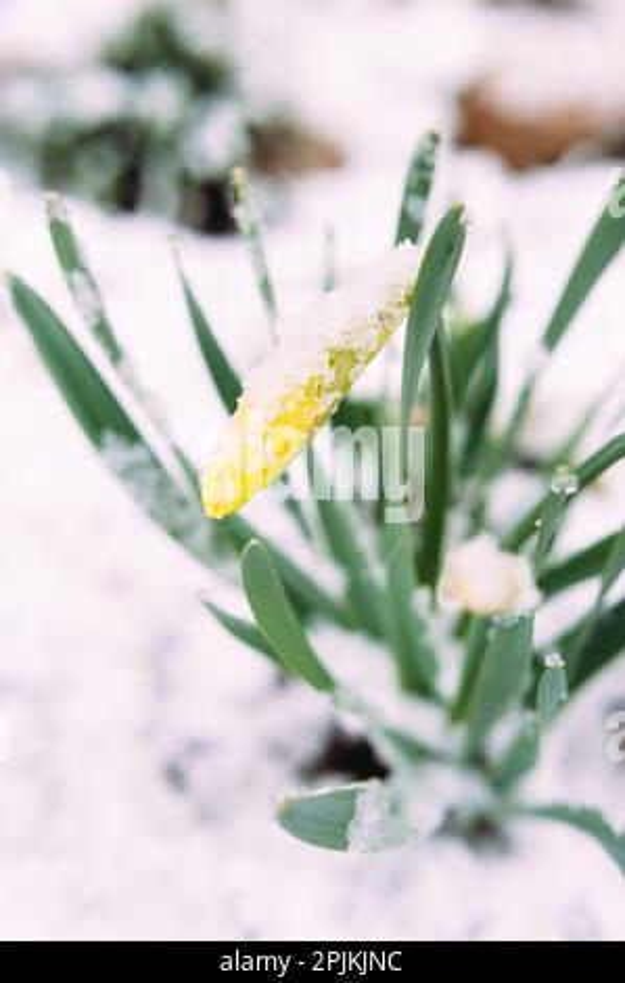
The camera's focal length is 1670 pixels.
**Question:** Check whether the green leaf blade seen at (429,308) lies at a greater depth than the narrow pointed leaf seen at (113,427).
**Answer:** no

**Question:** quick q: the point at (178,517) farther from cam than the point at (329,387)?
**Answer:** yes

**Question:** Estimate the distance between the camera and the point at (180,816).
**Answer:** 349 millimeters

**Question:** Can you tell how far the point at (241,444) is from the camera?
**Answer:** 243 millimeters

